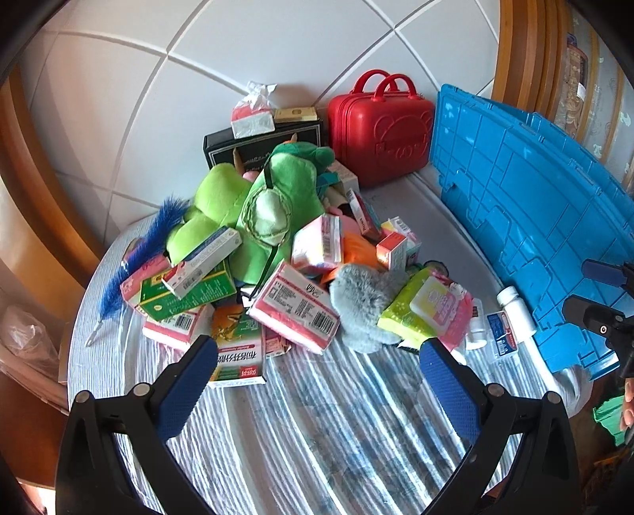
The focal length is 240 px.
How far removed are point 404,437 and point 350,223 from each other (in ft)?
1.219

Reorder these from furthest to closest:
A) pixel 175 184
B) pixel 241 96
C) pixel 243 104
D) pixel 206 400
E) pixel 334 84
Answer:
pixel 175 184 > pixel 334 84 > pixel 241 96 > pixel 243 104 > pixel 206 400

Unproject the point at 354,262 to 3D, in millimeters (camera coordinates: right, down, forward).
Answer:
(54, -8, 344)

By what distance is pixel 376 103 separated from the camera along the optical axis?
0.429 meters

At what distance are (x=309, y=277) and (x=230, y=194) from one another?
0.599 ft

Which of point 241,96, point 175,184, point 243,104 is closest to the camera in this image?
point 243,104

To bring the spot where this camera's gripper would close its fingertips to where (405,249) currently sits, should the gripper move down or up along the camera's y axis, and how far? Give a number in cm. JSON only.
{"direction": "up", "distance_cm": 6.1}

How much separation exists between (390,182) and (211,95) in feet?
1.736

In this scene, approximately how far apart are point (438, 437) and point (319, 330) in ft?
0.800

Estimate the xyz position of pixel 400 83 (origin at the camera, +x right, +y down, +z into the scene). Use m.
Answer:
(0.257, -0.563, 0.551)

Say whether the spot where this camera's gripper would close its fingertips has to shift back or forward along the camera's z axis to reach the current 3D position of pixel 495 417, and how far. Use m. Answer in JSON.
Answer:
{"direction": "back", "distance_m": 0.080}

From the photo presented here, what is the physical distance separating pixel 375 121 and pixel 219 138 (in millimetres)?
348

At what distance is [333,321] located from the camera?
0.331 m

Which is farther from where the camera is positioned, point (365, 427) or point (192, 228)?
point (192, 228)

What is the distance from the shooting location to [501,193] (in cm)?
30.4

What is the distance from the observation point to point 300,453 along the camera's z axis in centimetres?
26.6

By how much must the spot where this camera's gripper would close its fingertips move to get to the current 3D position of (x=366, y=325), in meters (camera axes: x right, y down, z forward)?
(0.063, 0.036, 0.163)

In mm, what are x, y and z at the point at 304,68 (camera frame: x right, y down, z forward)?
(-31, -512, 467)

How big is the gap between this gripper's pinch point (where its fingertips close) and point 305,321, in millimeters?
185

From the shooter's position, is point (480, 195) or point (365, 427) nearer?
point (365, 427)

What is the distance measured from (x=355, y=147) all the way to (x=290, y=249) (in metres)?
0.295

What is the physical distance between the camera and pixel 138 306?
359 millimetres

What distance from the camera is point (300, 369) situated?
34.6 centimetres

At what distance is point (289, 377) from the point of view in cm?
33.7

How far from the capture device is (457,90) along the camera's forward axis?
1.053 feet

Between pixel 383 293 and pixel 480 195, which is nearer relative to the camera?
pixel 383 293

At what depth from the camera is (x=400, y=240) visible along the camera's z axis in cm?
30.8
